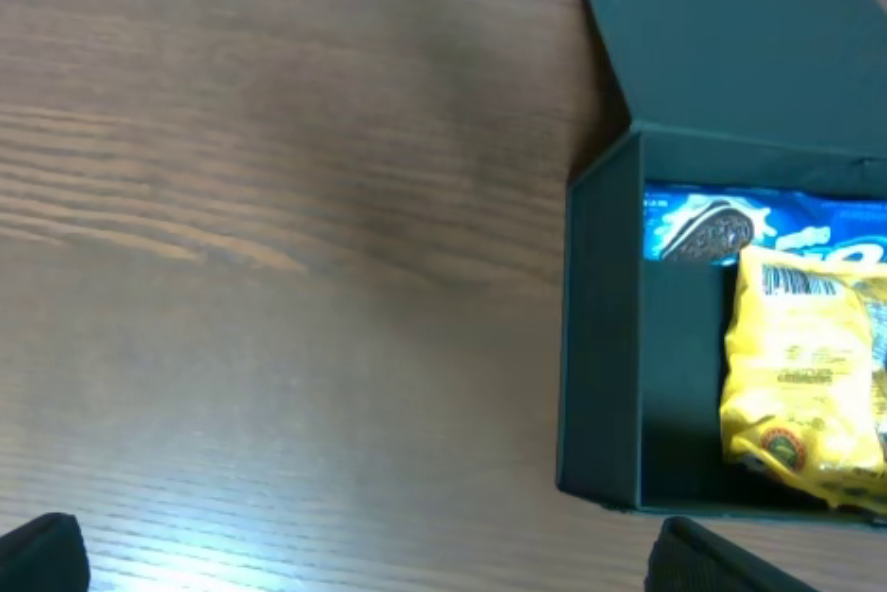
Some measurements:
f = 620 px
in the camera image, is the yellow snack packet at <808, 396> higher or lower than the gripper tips In the camera image, the yellow snack packet at <808, 396> appears higher than the gripper tips.
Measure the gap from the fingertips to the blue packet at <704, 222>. Around 30.7 cm, I'd say.
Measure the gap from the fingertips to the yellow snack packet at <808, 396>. Around 33.7 cm, I'd say.
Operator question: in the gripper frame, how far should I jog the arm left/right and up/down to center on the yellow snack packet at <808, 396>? It's 24.2 cm right and 10.5 cm down in the gripper's frame.
